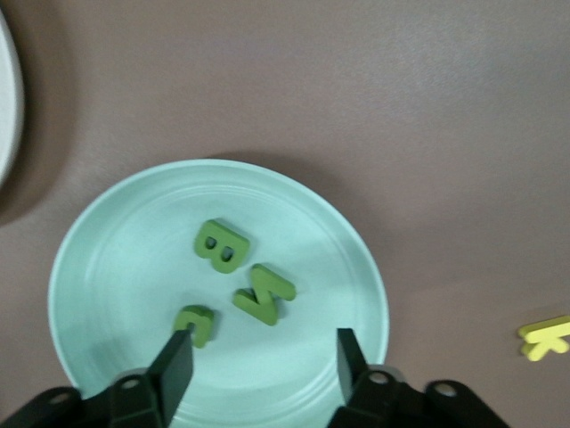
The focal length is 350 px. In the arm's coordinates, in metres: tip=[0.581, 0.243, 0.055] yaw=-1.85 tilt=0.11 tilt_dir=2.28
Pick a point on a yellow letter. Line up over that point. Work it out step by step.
Yellow letter: pixel (546, 338)
Going straight down, the gripper lands at: (273, 297)
Offset right in the image ≈ 0.172 m
Offset up in the image ≈ -0.031 m
Image right, in the arm's axes = (cos(yaw), sin(yaw)) = (cos(-1.85), sin(-1.85)) = (-0.276, -0.961)
Image up, in the arm's axes = (-sin(yaw), cos(yaw)) = (0.961, -0.276)
Move = offset right × image right + offset up × image up = 0.172 × (-0.276, -0.961) + (-0.031) × (0.961, -0.276) = (-0.077, -0.157) m
Target = tip + move = (0.581, 0.243) + (-0.077, -0.157) = (0.504, 0.086) m
Distance to move = √((-0.077)² + (-0.157)²) = 0.175 m
Lined up already (within 0.02 m)? 0.175 ≥ 0.02, so no
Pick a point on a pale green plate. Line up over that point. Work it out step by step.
Pale green plate: pixel (117, 267)
Going straight down, the gripper lands at: (273, 297)
Offset right in the image ≈ -0.095 m
Offset up in the image ≈ 0.019 m
Image right, in the arm's axes = (cos(yaw), sin(yaw)) = (cos(-1.85), sin(-1.85)) = (-0.276, -0.961)
Image up, in the arm's axes = (-sin(yaw), cos(yaw)) = (0.961, -0.276)
Move = offset right × image right + offset up × image up = -0.095 × (-0.276, -0.961) + 0.019 × (0.961, -0.276) = (0.044, 0.086) m
Target = tip + move = (0.581, 0.243) + (0.044, 0.086) = (0.625, 0.329) m
Distance to move = √(0.044² + 0.086²) = 0.097 m
Lined up already (within 0.02 m)? 0.097 ≥ 0.02, so no
